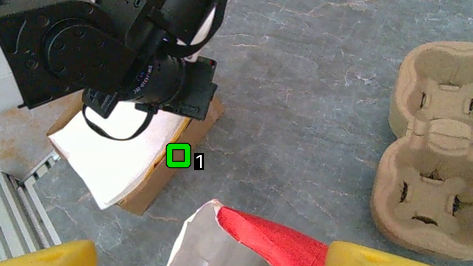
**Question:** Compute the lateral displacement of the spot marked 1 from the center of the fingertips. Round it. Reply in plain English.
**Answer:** Roughly 5 cm left.

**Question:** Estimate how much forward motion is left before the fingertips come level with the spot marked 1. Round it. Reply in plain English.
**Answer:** It's 34 cm.

